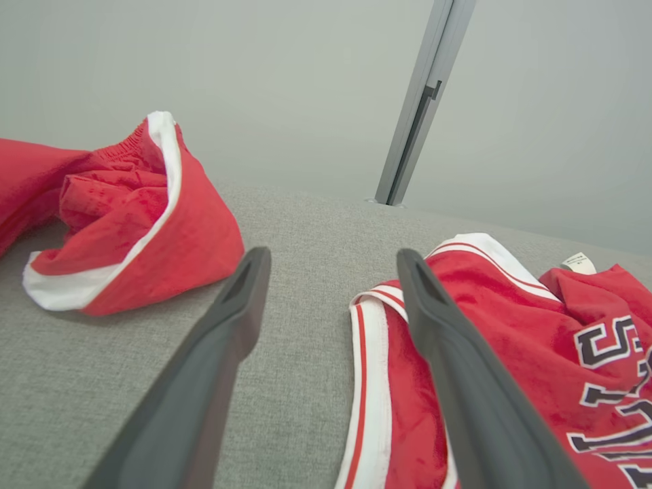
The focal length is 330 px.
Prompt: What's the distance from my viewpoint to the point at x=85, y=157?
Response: approx. 22.8 cm

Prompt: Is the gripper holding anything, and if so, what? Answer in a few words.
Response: Nothing; its fingers are open.

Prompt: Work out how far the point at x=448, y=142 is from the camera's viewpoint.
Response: approx. 66.9 cm

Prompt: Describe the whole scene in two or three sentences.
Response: Two crumpled red garments with white trim lie apart on a grey, fabric-like surface, and the one on the right has dark lettering outlined in white. Behind them is a plain pale wall or panel with a slanted grey metal strip. Two grey gripper fingers reach in from the bottom of the view.

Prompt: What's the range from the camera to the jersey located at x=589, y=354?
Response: approx. 19.0 cm

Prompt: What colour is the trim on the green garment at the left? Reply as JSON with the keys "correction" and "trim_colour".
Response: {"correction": "The garment at the left is red, not green.", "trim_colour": "white"}

